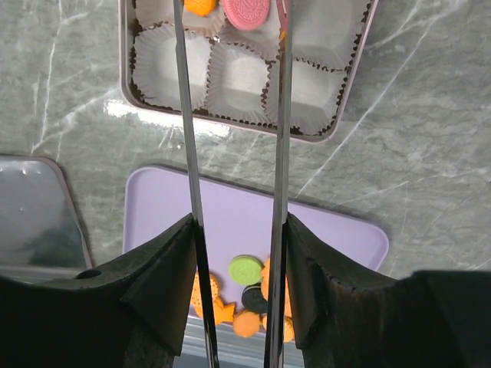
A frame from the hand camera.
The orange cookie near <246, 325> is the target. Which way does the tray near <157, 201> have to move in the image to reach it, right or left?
Right.
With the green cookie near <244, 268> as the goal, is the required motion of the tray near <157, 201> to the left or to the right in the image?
Right.
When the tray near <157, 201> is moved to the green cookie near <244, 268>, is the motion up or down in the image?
Down.
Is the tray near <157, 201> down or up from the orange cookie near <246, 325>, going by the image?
Up.
